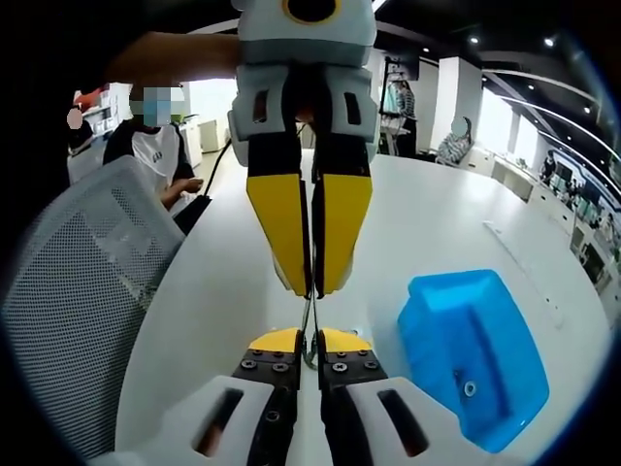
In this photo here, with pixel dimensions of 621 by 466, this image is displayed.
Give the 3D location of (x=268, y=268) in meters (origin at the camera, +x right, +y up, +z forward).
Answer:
(-0.050, -0.036, 0.228)

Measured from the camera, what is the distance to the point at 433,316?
120 millimetres

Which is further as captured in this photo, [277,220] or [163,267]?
[163,267]

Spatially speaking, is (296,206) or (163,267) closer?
(296,206)

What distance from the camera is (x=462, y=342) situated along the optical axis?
0.144 meters

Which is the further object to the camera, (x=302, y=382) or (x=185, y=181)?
(x=185, y=181)

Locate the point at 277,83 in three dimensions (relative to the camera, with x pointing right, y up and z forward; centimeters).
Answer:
(-1.8, 8.2, 8.6)

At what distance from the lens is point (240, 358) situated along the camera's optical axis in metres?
0.141

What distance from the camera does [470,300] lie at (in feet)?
0.569

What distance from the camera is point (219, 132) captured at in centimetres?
348.6

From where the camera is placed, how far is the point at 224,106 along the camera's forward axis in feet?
11.201

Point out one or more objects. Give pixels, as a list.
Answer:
- tweezers (310, 325)

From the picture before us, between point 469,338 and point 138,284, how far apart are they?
0.382m

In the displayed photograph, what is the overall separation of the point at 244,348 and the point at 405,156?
2513 millimetres

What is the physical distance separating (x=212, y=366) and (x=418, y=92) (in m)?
4.754

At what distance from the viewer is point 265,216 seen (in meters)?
0.074

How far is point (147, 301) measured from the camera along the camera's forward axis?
0.610ft

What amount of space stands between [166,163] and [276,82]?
0.755 metres
